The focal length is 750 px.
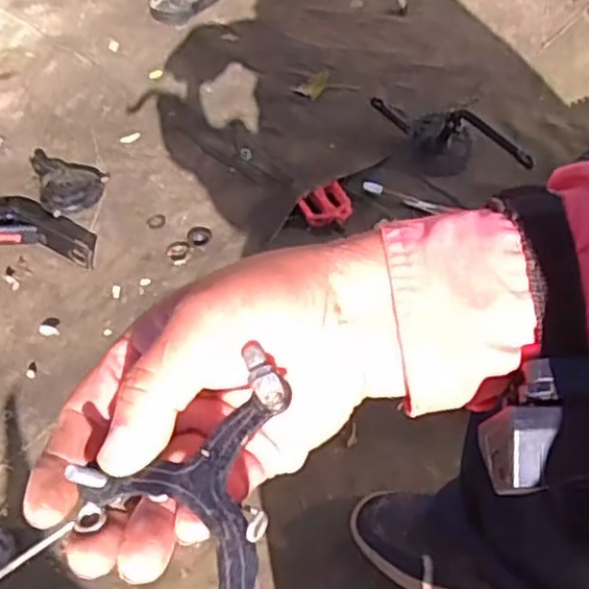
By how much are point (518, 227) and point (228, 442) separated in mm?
139

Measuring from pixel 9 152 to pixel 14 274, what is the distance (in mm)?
279

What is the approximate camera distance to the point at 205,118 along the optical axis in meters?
1.316

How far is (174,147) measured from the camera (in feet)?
4.158

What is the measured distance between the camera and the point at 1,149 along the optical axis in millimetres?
1261

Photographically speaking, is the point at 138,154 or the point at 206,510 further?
the point at 138,154

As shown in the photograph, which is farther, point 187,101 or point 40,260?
point 187,101

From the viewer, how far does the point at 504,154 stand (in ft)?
3.698

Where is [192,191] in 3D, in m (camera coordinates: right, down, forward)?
(-0.162, -0.162, 1.206)

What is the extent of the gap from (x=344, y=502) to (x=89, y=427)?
55.0 centimetres

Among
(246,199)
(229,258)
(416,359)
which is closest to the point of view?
(416,359)

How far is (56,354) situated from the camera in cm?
97.8

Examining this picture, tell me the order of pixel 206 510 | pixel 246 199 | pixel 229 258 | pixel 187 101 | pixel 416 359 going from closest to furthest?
pixel 206 510 < pixel 416 359 < pixel 229 258 < pixel 246 199 < pixel 187 101

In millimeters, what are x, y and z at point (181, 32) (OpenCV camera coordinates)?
(-218, -506, 1499)

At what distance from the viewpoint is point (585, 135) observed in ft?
3.994

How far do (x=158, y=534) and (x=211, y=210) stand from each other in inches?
37.74

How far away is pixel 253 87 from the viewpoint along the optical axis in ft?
4.542

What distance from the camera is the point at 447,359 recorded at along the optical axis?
0.939 feet

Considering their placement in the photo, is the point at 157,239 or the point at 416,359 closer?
the point at 416,359

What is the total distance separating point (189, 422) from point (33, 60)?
132.5 cm

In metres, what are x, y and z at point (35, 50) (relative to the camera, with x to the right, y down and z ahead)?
(-0.492, -0.462, 1.473)

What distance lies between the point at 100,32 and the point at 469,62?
2.347ft

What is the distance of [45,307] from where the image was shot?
1.039 meters
